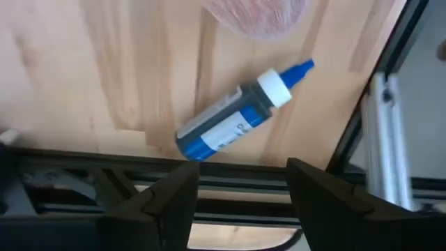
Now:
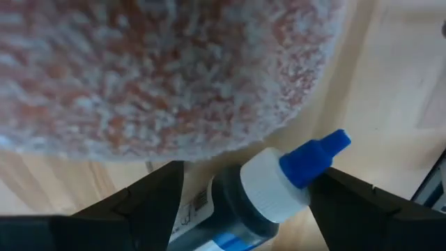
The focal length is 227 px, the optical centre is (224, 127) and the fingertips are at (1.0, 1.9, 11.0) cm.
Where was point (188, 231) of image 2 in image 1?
[227, 106]
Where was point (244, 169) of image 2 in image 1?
[259, 80]
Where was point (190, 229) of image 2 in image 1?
[228, 105]
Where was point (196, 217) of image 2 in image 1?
[230, 99]
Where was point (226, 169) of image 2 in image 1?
[244, 81]
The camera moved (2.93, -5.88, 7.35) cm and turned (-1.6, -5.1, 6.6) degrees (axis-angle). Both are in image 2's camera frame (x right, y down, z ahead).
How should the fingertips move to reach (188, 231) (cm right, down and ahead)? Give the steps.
Same point in image 1: (227, 106)
Lens distortion: small
Without the rotation = (227, 106) rotated by (1.6, 5.1, -6.6) degrees = (244, 98)
Disparity in y = 98 − 231 = -133 px
Pixels from centre = 98 − 127 = -29 px
Depth = (focal length × move down − pixels from centre × move ahead) ÷ disparity = (227 × (-5.88) − (-29) × 7.35) ÷ (-133) = (-1334.76 − (-213.15)) ÷ (-133) = -1121.61 ÷ (-133) = 8.4 cm
Right of the camera = (x − centre x) × depth ÷ focal length = (188 − 224) × 8.4 ÷ 227 = -1.3 cm
Down from the camera = (y − centre y) × depth ÷ focal length = (231 − 127) × 8.4 ÷ 227 = 3.8 cm
From the fingertips = (right, down, depth) − fingertips = (-1.3, 3.8, 8.4) − (1.0, 1.9, 11.0) = (-2.3, 1.9, -2.6) cm
Would the fingertips close on that exact spot? maybe
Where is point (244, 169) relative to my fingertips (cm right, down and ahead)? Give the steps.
Same point in image 1: (259, 80)
Lens distortion: small
Without the rotation = (259, 80) rotated by (1.6, 5.1, -6.6) degrees = (274, 68)
Disparity in y = 68 − 169 = -101 px
Pixels from centre = 68 − 127 = -59 px
Depth = (focal length × move down − pixels from centre × move ahead) ÷ disparity = (227 × (-5.88) − (-59) × 7.35) ÷ (-101) = (-1334.76 − (-433.65)) ÷ (-101) = -901.11 ÷ (-101) = 8.9 cm
Right of the camera = (x − centre x) × depth ÷ focal length = (244 − 224) × 8.9 ÷ 227 = 0.8 cm
Down from the camera = (y − centre y) × depth ÷ focal length = (169 − 127) × 8.9 ÷ 227 = 1.6 cm
From the fingertips = (right, down, depth) − fingertips = (0.8, 1.6, 8.9) − (1.0, 1.9, 11.0) = (-0.2, -0.3, -2.1) cm
Would the fingertips close on that exact spot? yes
